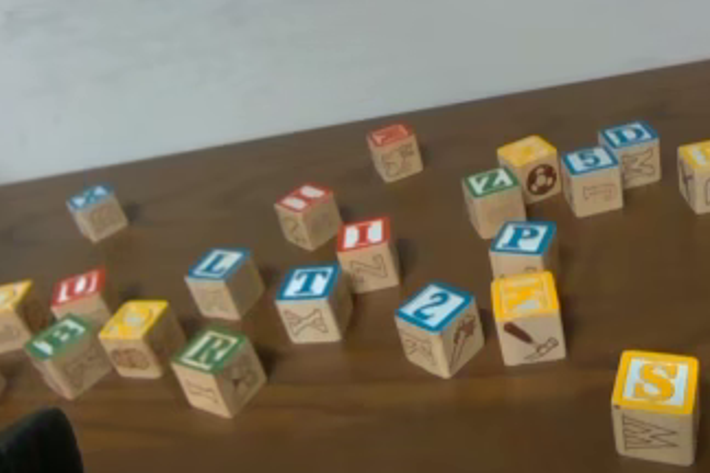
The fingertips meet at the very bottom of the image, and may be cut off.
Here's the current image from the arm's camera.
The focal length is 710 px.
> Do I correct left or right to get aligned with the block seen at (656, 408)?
right
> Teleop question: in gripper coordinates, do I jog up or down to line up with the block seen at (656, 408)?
down
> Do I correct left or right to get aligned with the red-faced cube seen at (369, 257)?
left
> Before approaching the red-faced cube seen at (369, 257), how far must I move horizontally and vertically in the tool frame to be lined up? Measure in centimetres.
left: 3.5cm / down: 12.1cm
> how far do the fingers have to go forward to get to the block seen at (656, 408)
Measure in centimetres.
~14.0cm
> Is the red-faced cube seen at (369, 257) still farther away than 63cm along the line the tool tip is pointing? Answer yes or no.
no
